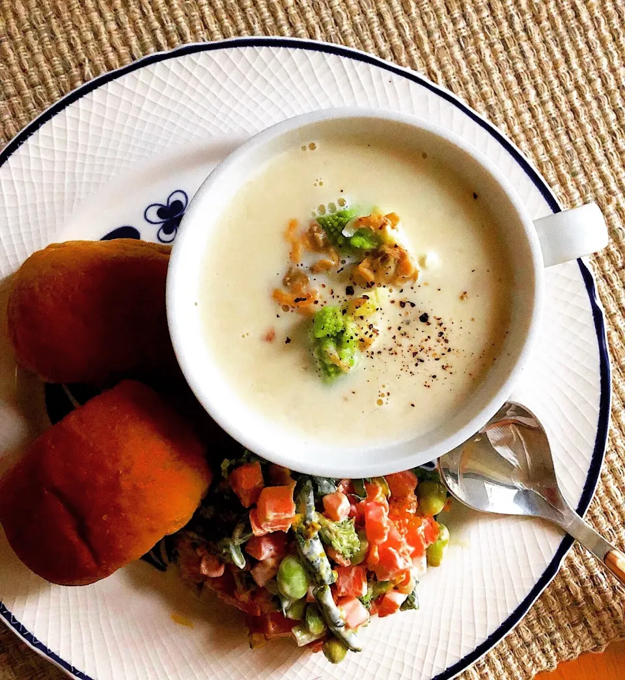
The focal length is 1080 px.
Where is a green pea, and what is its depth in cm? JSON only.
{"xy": [438, 547], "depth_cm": 39.8}
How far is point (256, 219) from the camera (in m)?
0.346
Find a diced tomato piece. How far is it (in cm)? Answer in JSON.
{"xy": [267, 546], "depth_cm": 38.7}
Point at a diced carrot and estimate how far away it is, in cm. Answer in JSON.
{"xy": [247, 482], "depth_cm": 37.9}
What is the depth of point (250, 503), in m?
0.381
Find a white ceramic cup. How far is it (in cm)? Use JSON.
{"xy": [524, 284], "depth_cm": 34.5}
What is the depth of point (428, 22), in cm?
42.2
